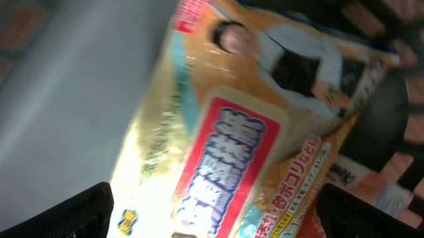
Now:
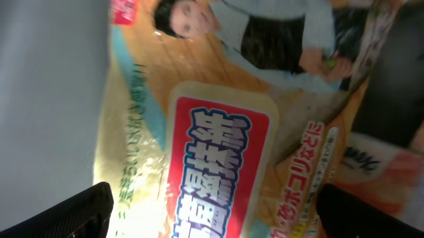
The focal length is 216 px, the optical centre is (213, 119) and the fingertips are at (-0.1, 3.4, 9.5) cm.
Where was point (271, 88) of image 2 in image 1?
[287, 104]
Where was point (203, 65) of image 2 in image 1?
[240, 76]
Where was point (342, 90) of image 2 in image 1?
[339, 117]
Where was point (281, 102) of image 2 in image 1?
[292, 116]
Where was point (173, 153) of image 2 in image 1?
[198, 139]
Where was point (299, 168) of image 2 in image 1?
[296, 169]
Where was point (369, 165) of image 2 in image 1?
[347, 179]
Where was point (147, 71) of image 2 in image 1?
[194, 71]
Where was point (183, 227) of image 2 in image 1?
[190, 203]
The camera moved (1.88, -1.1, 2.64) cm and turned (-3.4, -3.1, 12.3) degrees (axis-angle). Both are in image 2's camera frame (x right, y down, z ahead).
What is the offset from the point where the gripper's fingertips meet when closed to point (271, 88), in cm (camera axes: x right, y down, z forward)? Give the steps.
Match in image 1: (287, 104)
Lens distortion: small
With the camera's turn undone = (287, 104) rotated by (3.4, 3.1, -12.3) degrees = (294, 74)
Shift in x = 294 - 271 = 23 px
Pixels from centre = 294 - 213 = 81 px
Depth = (focal length · move right - pixels from centre · move ahead) / shift = (216 · 1.88 - 81 · 2.64) / 23 = (406.08 - 213.84) / 23 = 192.24 / 23 = 8.4 cm
Right of the camera = (x - centre x) · depth / focal length = (271 - 213) · 8.4 / 216 = 2.3 cm
Down from the camera = (y - centre y) · depth / focal length = (88 - 119) · 8.4 / 216 = -1.2 cm
Offset = (right, down, depth) - fingertips = (2.3, -1.2, 8.4) - (-0.1, 3.4, 9.5) = (2.4, -4.6, -1.1) cm
Between the fingers? no
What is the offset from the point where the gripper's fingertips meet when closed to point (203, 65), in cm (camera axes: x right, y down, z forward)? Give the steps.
Match in image 1: (240, 76)
Lens distortion: small
With the camera's turn undone = (240, 76) rotated by (3.4, 3.1, -12.3) degrees = (241, 56)
Shift in x = 241 - 203 = 38 px
Pixels from centre = 241 - 213 = 28 px
Depth = (focal length · move right - pixels from centre · move ahead) / shift = (216 · 1.88 - 28 · 2.64) / 38 = (406.08 - 73.92) / 38 = 332.16 / 38 = 8.7 cm
Right of the camera = (x - centre x) · depth / focal length = (203 - 213) · 8.7 / 216 = -0.4 cm
Down from the camera = (y - centre y) · depth / focal length = (65 - 119) · 8.7 / 216 = -2.2 cm
Offset = (right, down, depth) - fingertips = (-0.4, -2.2, 8.7) - (-0.1, 3.4, 9.5) = (-0.3, -5.6, -0.8) cm
Between the fingers? no
